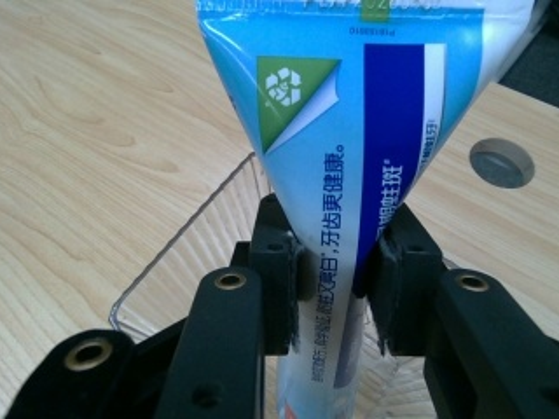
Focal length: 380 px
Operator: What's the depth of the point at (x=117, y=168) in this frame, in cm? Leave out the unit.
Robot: 30.6
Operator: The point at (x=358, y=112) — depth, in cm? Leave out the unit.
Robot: 6.9
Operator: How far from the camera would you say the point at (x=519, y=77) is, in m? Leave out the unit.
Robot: 1.231
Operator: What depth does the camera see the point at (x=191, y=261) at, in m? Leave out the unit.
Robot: 0.255
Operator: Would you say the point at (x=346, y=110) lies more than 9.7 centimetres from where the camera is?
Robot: No
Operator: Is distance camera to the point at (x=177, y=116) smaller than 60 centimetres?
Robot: Yes
